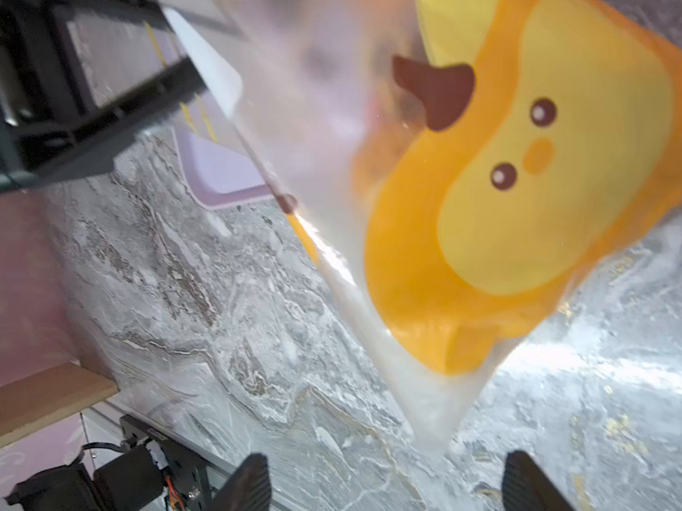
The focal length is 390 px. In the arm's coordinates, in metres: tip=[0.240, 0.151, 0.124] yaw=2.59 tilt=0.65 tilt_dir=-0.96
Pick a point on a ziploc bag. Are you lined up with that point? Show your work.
Ziploc bag: pixel (475, 130)
Spot straight below the gripper: (522, 318)
Gap right in the picture ≈ 0.000 m
Gap up in the picture ≈ 0.078 m
Picture right, in the arm's axes = (cos(yaw), sin(yaw)) = (cos(2.59), sin(2.59)) = (-0.852, 0.524)
Picture up, in the arm's axes = (-sin(yaw), cos(yaw)) = (-0.524, -0.852)
Move = gap right * picture right + gap up * picture up = 0.000 * (-0.852, 0.524) + 0.078 * (-0.524, -0.852) = (-0.041, -0.066) m
Target = tip + move = (0.240, 0.151) + (-0.041, -0.066) = (0.199, 0.085) m
Length of the move = sqrt((-0.041)^2 + (-0.066)^2) = 0.078 m
Lined up (within 0.02 m)? 0.078 >= 0.02, so no
